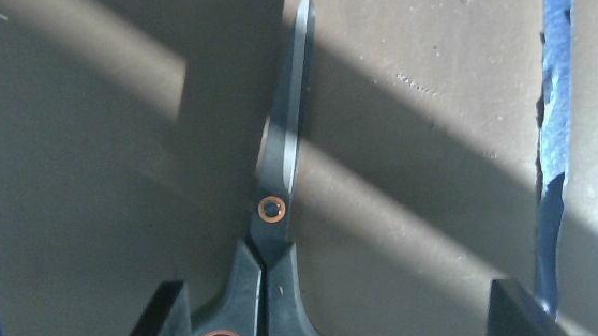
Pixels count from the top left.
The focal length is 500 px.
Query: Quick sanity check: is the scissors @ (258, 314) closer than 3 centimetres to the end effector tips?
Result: no
